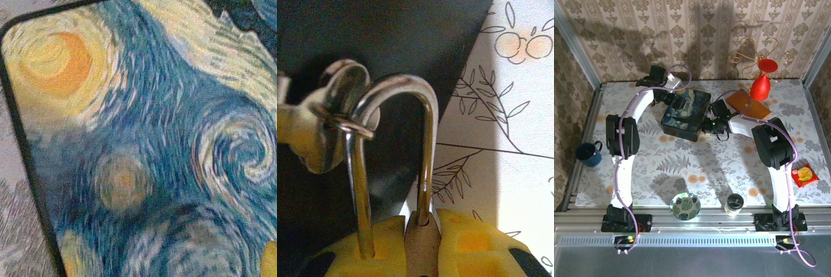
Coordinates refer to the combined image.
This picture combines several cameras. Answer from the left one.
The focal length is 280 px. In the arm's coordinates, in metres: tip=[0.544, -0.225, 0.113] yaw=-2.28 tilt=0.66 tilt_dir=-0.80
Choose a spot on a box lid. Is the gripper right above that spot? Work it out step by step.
Box lid: pixel (170, 163)
Going straight down, the gripper lands at: (119, 258)
Offset right in the picture: about 0.019 m
Offset up in the picture: about 0.032 m
Picture right, in the arm's axes = (cos(yaw), sin(yaw)) = (cos(-2.28), sin(-2.28)) = (-0.651, -0.759)
Picture up, in the arm's axes = (-sin(yaw), cos(yaw)) = (0.759, -0.651)
Move = offset right * picture right + offset up * picture up = 0.019 * (-0.651, -0.759) + 0.032 * (0.759, -0.651) = (0.012, -0.035) m
Target = tip + move = (0.544, -0.225) + (0.012, -0.035) = (0.556, -0.260) m
Length of the move = sqrt(0.012^2 + (-0.035)^2) = 0.037 m
Lined up (within 0.02 m)? 0.037 >= 0.02, so no
